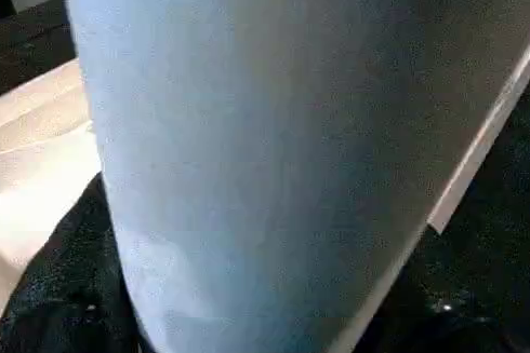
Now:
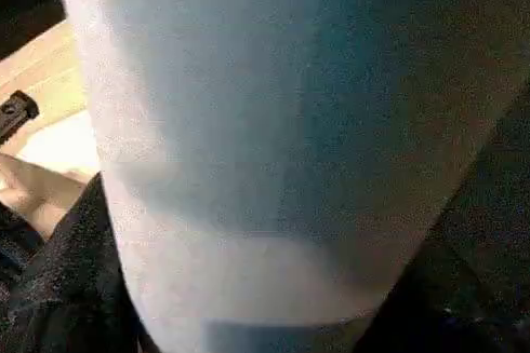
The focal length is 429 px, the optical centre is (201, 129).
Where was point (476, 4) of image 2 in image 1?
on the gripper
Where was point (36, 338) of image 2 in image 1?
on the gripper
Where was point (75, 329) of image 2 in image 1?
on the gripper
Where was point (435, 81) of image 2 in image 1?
on the gripper
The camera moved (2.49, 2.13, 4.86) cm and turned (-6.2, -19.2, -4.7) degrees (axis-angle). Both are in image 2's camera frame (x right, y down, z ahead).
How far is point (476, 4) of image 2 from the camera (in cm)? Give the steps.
In image 1: it moves with the camera, so can't triangulate
Depth by eye ≈ 3.8 cm
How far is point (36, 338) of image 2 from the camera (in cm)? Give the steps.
In image 1: it moves with the camera, so can't triangulate
Depth by eye ≈ 6.4 cm
